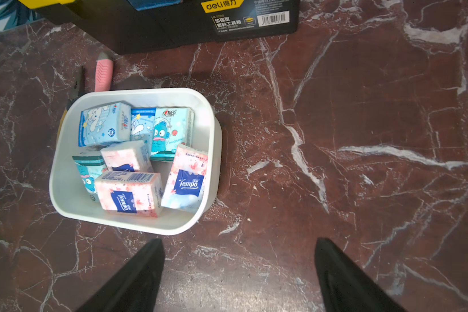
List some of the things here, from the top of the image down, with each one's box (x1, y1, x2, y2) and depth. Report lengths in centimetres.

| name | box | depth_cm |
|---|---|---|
| pink handled tool | [95, 52, 113, 92] | 35.6 |
| white plastic bin | [49, 88, 222, 235] | 28.2 |
| blue tissue pack | [78, 102, 131, 147] | 27.3 |
| blue tissue pack | [150, 107, 194, 161] | 27.7 |
| blue tissue pack | [130, 108, 156, 154] | 29.4 |
| pink tissue pack | [101, 140, 154, 173] | 25.7 |
| pink tissue pack | [162, 144, 208, 213] | 24.6 |
| blue tissue pack | [72, 150, 108, 201] | 27.1 |
| pink tissue pack | [95, 171, 163, 217] | 24.1 |

